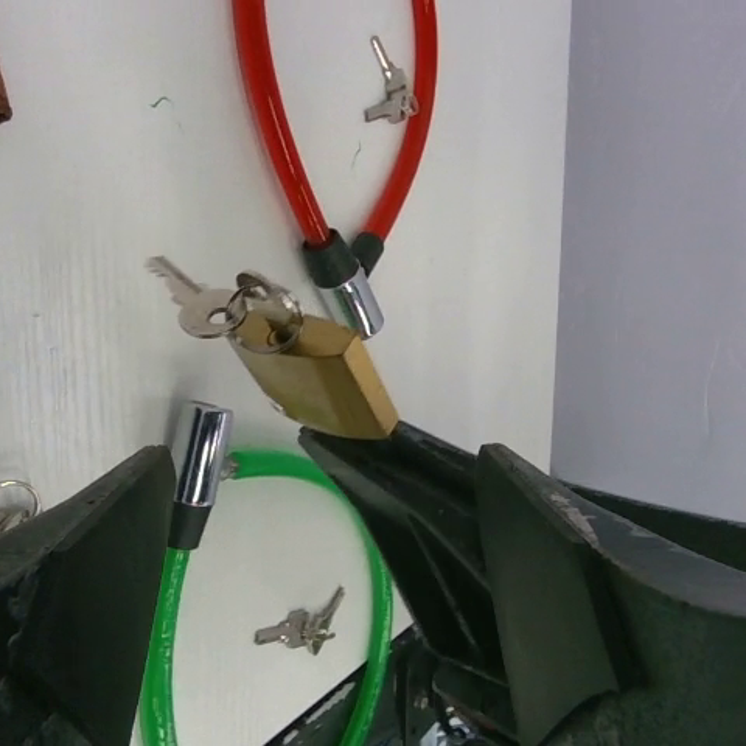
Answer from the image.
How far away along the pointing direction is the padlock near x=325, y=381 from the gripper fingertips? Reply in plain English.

Looks like 0.6 in.

